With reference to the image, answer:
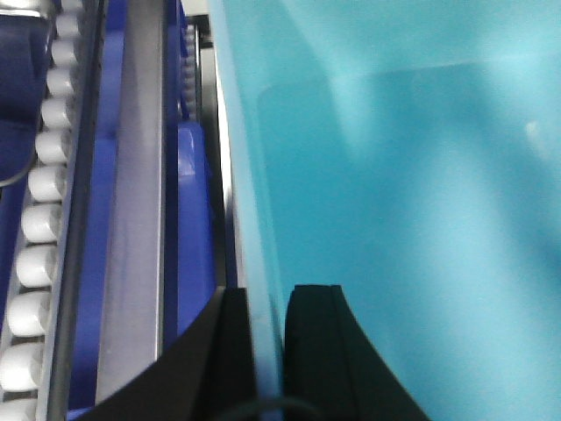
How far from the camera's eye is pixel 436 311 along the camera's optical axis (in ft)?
0.65

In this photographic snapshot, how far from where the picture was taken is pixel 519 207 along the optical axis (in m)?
0.20

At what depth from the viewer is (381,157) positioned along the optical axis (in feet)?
0.68

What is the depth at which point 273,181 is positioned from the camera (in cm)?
22.3

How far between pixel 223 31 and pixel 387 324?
144 millimetres

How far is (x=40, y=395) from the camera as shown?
28.0 centimetres

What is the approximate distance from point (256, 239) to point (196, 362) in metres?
0.04

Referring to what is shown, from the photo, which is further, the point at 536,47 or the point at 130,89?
the point at 130,89

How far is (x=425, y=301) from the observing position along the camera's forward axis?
0.20 metres

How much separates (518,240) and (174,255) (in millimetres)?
215

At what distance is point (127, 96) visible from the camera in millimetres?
356

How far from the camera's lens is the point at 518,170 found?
0.21 m

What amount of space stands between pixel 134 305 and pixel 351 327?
0.22 metres

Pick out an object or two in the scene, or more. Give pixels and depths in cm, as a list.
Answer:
- light-blue bin [403,218]: 20.4 cm

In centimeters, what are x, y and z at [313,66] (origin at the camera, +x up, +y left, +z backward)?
(6.3, -2.2, -22.0)

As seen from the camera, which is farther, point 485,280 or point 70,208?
point 70,208

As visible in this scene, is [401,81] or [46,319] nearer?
[401,81]

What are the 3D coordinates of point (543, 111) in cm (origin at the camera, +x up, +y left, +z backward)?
(3.9, -13.5, -21.7)
